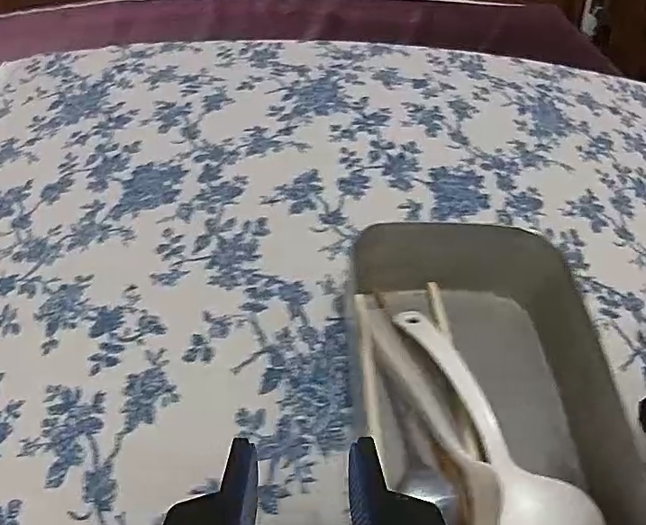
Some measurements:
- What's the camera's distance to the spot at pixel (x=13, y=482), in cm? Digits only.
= 23.0
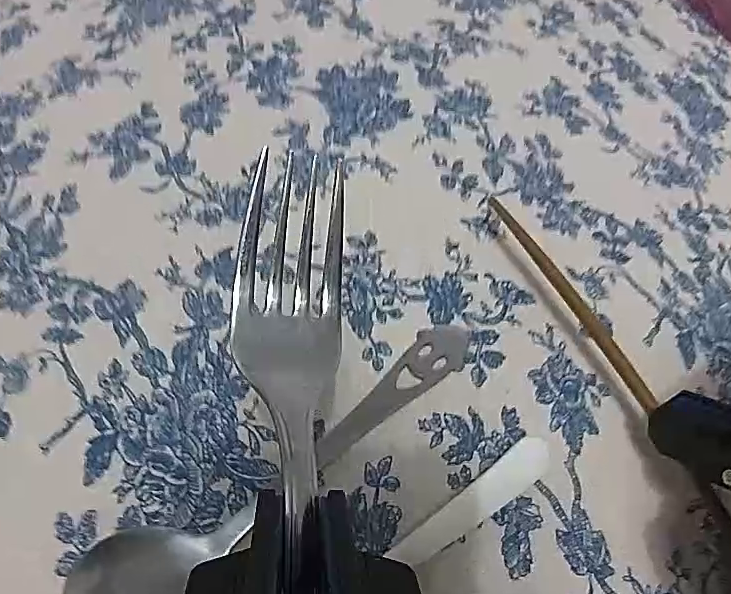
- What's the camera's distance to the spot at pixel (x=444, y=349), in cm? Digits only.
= 21.9
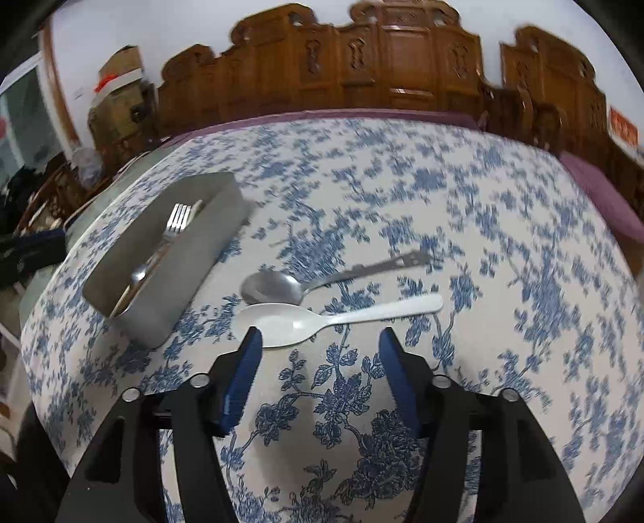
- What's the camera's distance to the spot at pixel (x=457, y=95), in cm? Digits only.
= 77.6
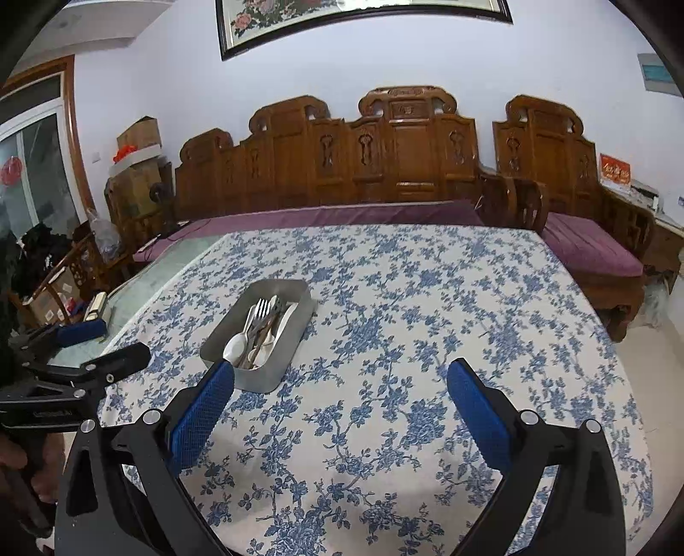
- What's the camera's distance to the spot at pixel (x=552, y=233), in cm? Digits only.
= 76.6
